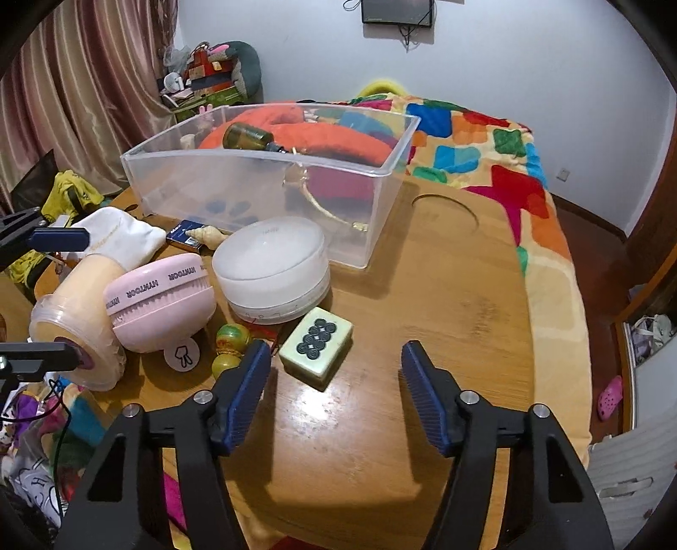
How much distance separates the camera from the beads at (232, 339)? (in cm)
11.9
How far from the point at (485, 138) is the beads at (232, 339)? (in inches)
29.3
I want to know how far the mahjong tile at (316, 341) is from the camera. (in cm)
12.5
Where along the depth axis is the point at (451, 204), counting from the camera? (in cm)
24.3
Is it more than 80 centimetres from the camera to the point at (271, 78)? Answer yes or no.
yes
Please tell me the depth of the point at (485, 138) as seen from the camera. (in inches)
21.1
